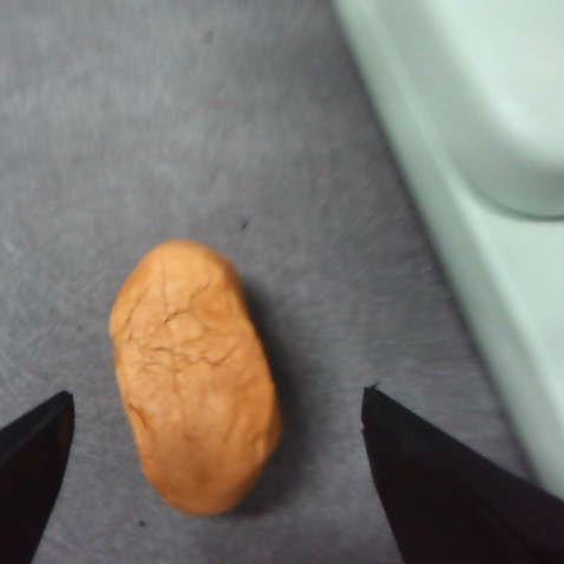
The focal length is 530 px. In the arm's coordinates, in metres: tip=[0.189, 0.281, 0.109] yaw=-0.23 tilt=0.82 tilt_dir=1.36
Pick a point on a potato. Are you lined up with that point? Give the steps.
Potato: at (194, 374)
Spot straight below the gripper: (221, 434)
Error right in the picture ~ -0.008 m
Error up in the picture ~ 0.018 m
Picture right, in the arm's axes = (cos(yaw), sin(yaw)) = (cos(-0.23), sin(-0.23)) = (0.974, -0.228)
Picture up, in the arm's axes = (-sin(yaw), cos(yaw)) = (0.228, 0.974)
Move = error right * picture right + error up * picture up = -0.008 * (0.974, -0.228) + 0.018 * (0.228, 0.974) = (-0.004, 0.019) m
New position = tip + move = (0.189, 0.281) + (-0.004, 0.019) = (0.185, 0.300) m
Distance to move = sqrt((-0.004)**2 + 0.019**2) = 0.019 m
Lined up (within 0.02 m)? 0.019 < 0.02, so yes
